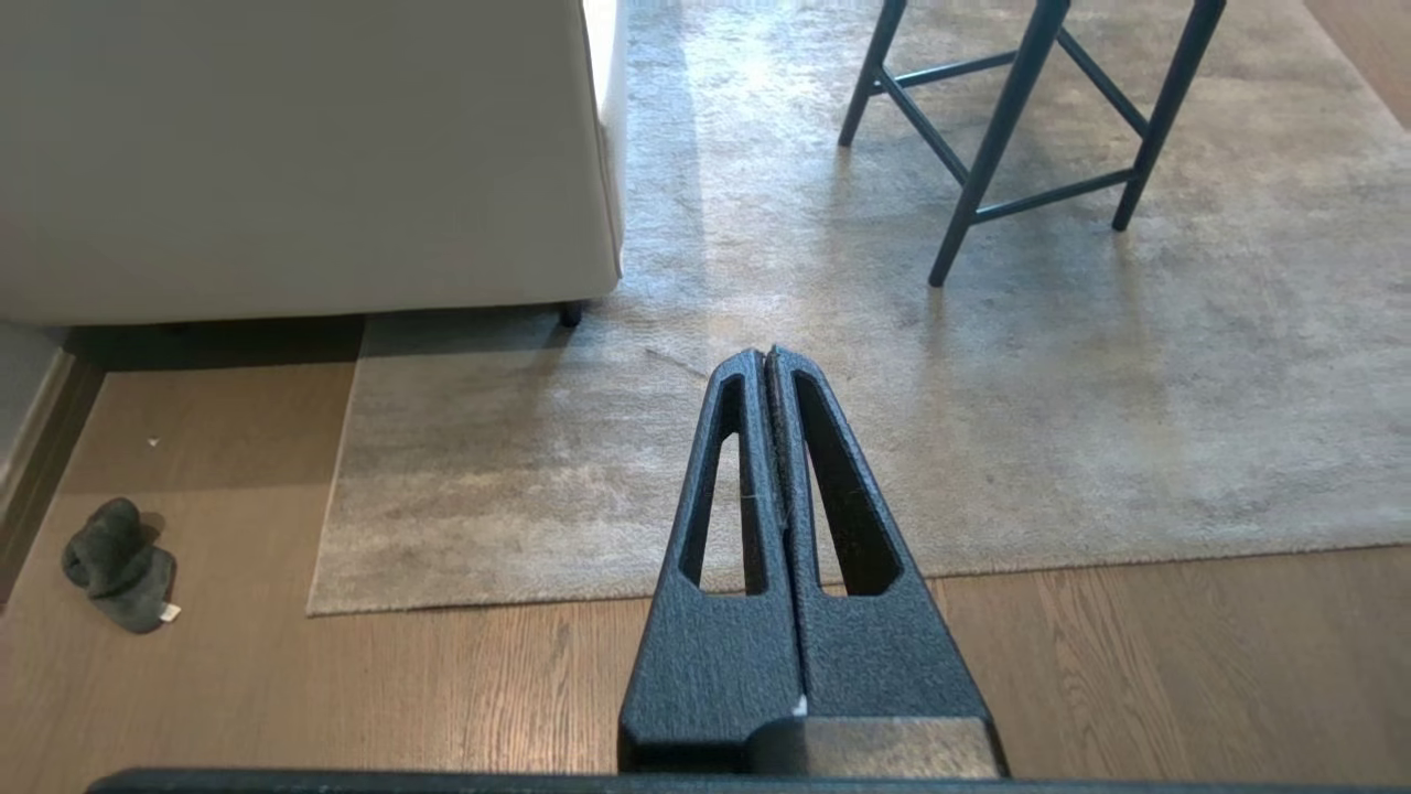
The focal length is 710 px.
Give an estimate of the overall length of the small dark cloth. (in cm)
about 14.0 centimeters
